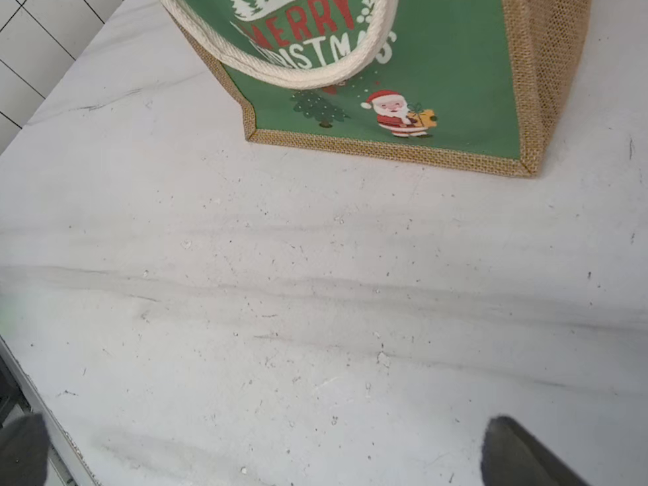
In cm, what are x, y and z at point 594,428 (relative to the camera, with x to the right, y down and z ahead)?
(13.5, 8.6, 26.1)

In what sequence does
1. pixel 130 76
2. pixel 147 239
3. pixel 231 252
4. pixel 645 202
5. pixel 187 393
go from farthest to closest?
pixel 130 76
pixel 147 239
pixel 231 252
pixel 187 393
pixel 645 202

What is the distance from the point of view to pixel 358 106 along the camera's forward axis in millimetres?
325

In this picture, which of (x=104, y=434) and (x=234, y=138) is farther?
(x=234, y=138)

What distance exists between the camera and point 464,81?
27.8 cm

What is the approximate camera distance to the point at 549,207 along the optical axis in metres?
0.311

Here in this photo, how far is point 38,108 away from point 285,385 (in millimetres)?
589

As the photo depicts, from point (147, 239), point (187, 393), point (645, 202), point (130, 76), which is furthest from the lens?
point (130, 76)

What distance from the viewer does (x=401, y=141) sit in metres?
0.355

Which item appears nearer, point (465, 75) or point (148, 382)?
point (465, 75)

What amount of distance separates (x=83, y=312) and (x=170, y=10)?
0.957 feet

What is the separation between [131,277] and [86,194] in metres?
0.149

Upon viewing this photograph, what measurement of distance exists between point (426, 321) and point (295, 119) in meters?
0.194

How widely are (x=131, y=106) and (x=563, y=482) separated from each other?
565 mm

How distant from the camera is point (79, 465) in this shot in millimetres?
351

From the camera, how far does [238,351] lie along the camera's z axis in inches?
13.50

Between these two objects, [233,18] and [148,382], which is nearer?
[233,18]

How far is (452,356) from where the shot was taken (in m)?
0.296

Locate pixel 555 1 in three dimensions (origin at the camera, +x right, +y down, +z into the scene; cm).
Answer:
(12.9, -12.9, 25.9)

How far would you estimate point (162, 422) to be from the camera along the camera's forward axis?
0.341 meters

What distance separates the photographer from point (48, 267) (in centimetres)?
46.0

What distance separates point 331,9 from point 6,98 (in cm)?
64.2

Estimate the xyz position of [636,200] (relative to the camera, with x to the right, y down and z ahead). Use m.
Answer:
(0.186, -0.026, 0.296)
